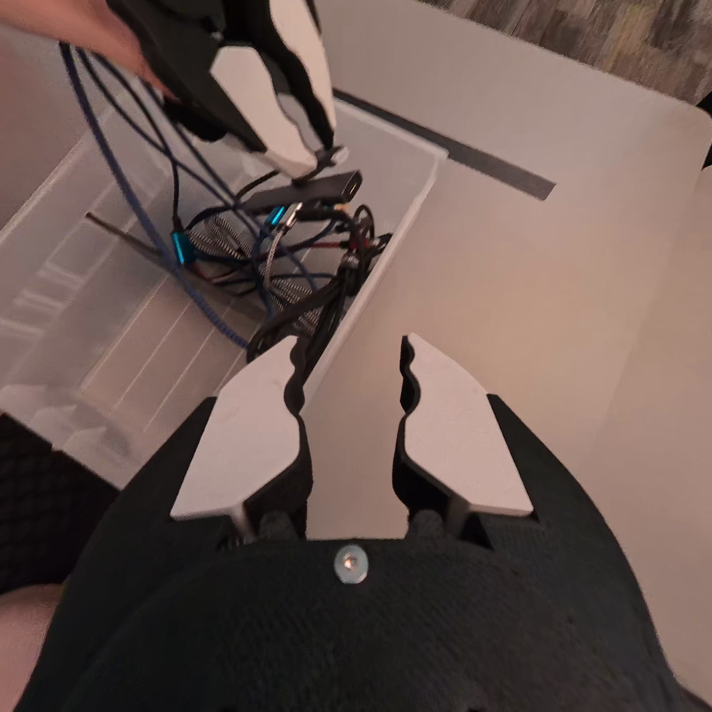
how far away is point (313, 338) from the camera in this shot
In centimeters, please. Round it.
18cm, roughly.
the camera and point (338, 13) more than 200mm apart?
yes
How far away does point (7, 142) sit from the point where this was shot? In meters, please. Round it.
Roughly 0.32m.
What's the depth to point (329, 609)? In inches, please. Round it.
About 2in from the camera.
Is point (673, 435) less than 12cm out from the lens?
no
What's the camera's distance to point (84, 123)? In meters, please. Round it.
It's 0.32m away.
